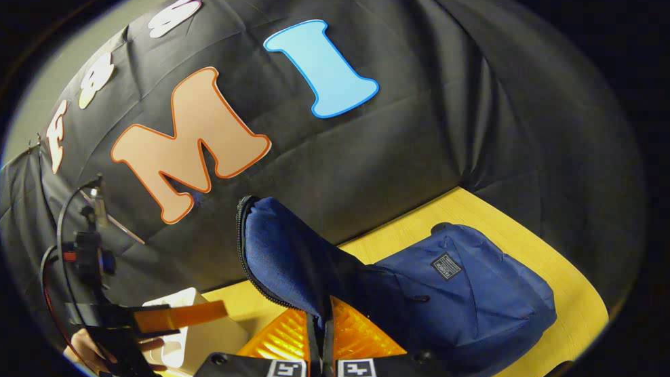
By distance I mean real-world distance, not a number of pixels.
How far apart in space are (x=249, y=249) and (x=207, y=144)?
0.397 metres

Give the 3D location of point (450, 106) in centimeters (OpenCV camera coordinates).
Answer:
(27.8, -23.0, 43.7)

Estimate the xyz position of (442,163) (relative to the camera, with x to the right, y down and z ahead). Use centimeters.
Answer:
(27.2, -7.8, 50.1)

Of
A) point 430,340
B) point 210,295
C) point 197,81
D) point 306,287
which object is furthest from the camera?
point 210,295

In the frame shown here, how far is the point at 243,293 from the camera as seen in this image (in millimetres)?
545

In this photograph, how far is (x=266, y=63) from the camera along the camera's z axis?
36.4cm

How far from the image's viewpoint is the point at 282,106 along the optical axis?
15.91 inches

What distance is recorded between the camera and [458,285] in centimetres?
25.0

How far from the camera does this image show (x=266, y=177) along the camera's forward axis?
45.7 cm

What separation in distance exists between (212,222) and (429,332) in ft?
1.735

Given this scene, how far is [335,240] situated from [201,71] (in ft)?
1.886

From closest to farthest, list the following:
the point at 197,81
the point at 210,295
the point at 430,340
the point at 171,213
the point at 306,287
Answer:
the point at 306,287
the point at 430,340
the point at 197,81
the point at 171,213
the point at 210,295

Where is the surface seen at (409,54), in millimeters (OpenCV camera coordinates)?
(171, -344, 380)

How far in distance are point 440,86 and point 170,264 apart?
0.958 metres

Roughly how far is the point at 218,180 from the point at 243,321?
0.417 m

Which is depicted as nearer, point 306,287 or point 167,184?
point 306,287

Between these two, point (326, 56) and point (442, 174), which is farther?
point (442, 174)

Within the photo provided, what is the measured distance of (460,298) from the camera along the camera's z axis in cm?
23.1

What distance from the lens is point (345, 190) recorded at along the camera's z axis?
0.495m

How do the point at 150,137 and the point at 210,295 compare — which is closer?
the point at 150,137

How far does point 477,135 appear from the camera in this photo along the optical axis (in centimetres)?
46.5

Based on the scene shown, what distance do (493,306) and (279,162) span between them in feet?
1.590

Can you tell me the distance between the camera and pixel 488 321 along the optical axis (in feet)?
0.580
